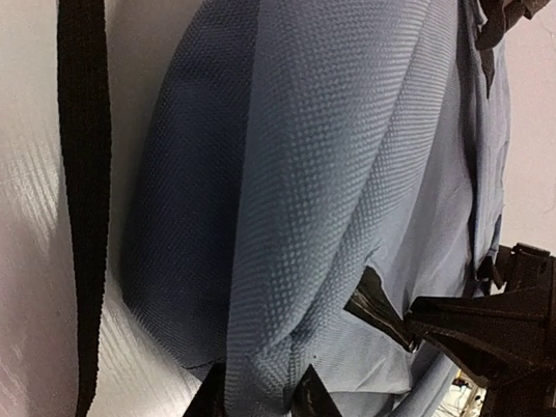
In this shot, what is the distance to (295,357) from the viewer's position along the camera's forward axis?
0.074m

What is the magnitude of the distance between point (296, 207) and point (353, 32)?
0.037 m

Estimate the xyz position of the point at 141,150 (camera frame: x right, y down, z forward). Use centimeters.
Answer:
(-4.2, -1.8, 10.3)

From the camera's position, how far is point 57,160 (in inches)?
3.31

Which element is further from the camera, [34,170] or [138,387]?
[138,387]

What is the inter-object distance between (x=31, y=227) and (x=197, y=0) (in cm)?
9.0

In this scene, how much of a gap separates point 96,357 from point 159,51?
0.337 ft

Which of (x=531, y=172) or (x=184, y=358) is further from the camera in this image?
(x=531, y=172)

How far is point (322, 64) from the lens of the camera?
0.212ft

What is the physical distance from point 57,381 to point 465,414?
3029 mm

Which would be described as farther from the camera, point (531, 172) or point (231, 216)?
point (531, 172)

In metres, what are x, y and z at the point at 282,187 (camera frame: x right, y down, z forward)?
(0.001, -0.004, 0.068)

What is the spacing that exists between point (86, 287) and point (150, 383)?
54 millimetres

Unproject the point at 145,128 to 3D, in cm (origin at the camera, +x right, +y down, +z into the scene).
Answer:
(-4.1, -2.5, 10.2)

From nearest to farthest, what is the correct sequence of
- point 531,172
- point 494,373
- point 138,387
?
1. point 138,387
2. point 494,373
3. point 531,172

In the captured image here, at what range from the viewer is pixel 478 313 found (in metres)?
0.168

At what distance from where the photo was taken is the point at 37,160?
0.080m

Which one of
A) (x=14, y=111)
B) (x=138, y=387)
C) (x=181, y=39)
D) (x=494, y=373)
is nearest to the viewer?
(x=14, y=111)

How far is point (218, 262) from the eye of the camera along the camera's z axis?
97 mm

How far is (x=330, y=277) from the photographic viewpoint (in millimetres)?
76

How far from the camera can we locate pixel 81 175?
0.292ft

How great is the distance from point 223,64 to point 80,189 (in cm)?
5.4

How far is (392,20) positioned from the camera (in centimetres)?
6.6
